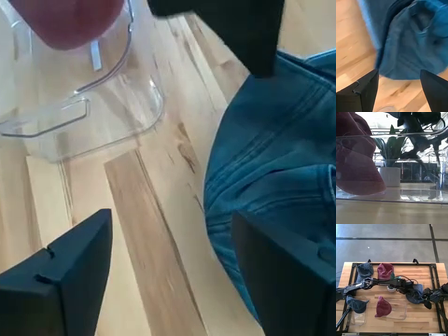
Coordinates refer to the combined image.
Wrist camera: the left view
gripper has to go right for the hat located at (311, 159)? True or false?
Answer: true
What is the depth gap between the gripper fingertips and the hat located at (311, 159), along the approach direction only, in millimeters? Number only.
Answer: 111
